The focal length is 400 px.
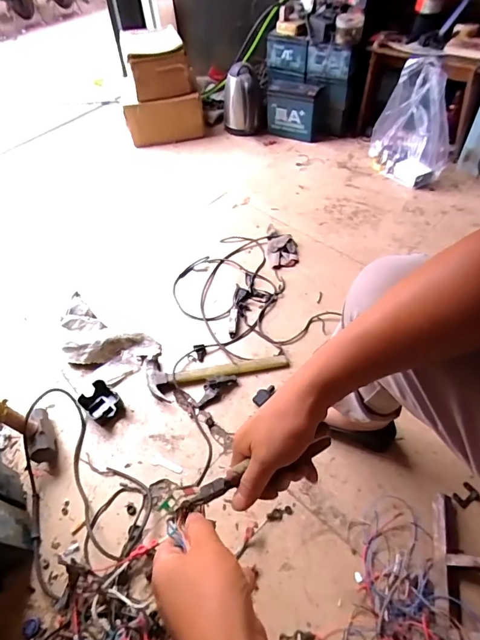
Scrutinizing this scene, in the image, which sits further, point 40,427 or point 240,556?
point 40,427

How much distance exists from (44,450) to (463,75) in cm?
165.2

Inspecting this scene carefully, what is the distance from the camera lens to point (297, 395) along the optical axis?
34.3 cm

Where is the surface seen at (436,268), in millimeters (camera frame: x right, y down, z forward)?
(171, -45, 346)

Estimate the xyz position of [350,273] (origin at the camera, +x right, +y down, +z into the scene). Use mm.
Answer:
(300, -126, 1079)

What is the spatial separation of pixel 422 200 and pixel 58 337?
3.788 ft

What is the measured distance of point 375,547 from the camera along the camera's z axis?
688 millimetres

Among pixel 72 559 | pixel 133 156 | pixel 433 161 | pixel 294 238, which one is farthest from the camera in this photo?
pixel 133 156

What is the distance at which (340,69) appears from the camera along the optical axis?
1.354 meters

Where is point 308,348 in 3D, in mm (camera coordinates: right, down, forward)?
(165, 69, 952)

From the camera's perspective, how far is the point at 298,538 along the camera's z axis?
0.706 metres

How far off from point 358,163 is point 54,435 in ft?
4.214

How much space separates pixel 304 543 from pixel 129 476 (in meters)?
0.355

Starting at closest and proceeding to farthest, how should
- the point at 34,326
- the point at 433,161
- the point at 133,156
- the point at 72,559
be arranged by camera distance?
the point at 72,559 < the point at 34,326 < the point at 433,161 < the point at 133,156

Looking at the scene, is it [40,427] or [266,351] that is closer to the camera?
[40,427]

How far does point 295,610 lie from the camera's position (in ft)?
2.113

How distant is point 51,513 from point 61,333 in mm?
402

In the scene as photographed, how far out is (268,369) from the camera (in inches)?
35.64

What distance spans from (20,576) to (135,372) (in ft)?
1.399

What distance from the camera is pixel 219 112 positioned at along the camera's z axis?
1.599 meters

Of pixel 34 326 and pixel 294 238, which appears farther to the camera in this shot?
pixel 294 238

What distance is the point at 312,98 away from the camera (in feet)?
4.632

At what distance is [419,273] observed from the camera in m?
0.351
